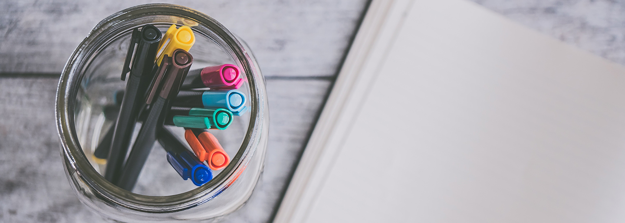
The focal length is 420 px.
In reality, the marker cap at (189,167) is 12mm wide.
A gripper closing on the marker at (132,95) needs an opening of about 8mm.
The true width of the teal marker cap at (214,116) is 9mm.
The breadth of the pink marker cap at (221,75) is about 10mm.
